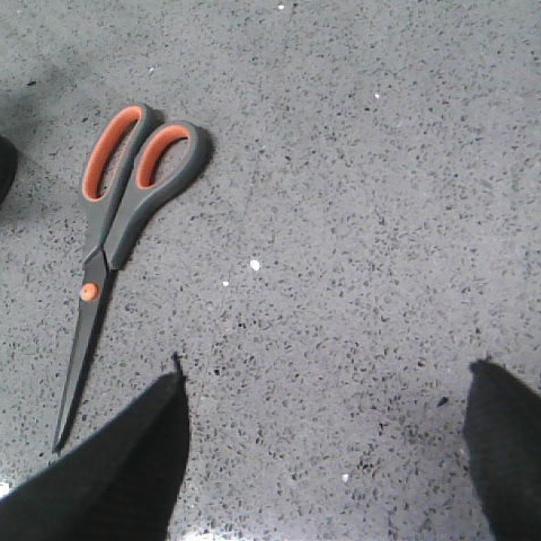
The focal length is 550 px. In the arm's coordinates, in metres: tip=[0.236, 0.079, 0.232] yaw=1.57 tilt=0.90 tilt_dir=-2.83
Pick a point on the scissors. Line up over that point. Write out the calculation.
Scissors: at (120, 211)
Where the gripper would land: (444, 467)
Error right in the image ~ -0.160 m
Error up in the image ~ 0.144 m
Image right, in the arm's axes = (cos(yaw), sin(yaw)) = (cos(1.57), sin(1.57)) = (0.001, 1.000)
Image up, in the arm's axes = (-sin(yaw), cos(yaw)) = (-1.000, 0.001)
Move = error right * image right + error up * image up = -0.160 * (0.001, 1.000) + 0.144 * (-1.000, 0.001) = (-0.144, -0.160) m
New position = tip + move = (0.236, 0.079) + (-0.144, -0.160) = (0.092, -0.081) m
Distance to move = sqrt((-0.144)**2 + (-0.160)**2) = 0.215 m
Already lined up (within 0.02 m)? 0.215 >= 0.02, so no
